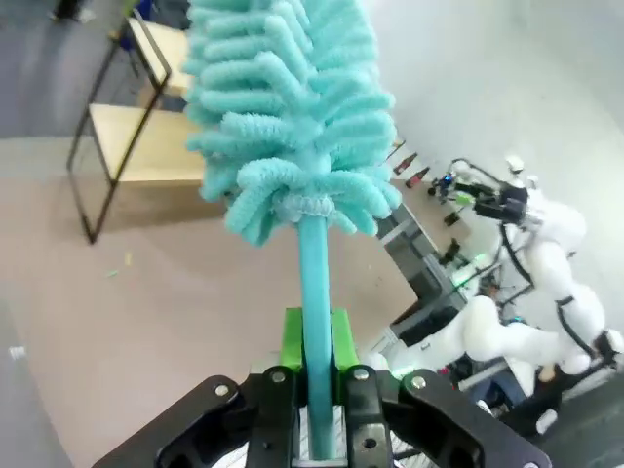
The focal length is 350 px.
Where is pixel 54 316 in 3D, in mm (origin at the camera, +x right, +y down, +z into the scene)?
(-400, 119, 436)

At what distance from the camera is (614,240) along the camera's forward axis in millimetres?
2687

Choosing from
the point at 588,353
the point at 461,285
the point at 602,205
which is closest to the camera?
the point at 588,353

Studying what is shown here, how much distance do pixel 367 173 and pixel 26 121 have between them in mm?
2233

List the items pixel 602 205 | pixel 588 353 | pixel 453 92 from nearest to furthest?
pixel 588 353
pixel 602 205
pixel 453 92

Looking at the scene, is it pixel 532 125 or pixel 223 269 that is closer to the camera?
pixel 223 269

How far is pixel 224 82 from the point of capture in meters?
0.11

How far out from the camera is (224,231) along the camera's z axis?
0.82m

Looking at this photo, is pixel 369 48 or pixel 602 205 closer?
pixel 369 48

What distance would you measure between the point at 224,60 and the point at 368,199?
0.07 metres

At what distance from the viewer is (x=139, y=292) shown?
0.57 meters

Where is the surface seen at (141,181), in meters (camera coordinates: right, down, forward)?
(-0.274, -0.092, 0.518)

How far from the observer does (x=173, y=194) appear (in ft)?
2.52

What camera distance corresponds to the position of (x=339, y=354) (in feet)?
0.38

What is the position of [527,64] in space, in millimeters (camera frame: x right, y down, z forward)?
(2270, -1840, 2922)

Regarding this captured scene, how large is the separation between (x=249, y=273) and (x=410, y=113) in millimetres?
3554

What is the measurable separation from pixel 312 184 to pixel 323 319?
0.147 feet

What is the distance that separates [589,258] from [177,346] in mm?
3882

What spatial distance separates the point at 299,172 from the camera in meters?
0.11

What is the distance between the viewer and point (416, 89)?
344.9 centimetres

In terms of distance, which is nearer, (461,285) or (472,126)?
(461,285)

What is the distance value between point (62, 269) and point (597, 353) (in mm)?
1283

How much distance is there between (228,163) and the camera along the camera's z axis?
119mm
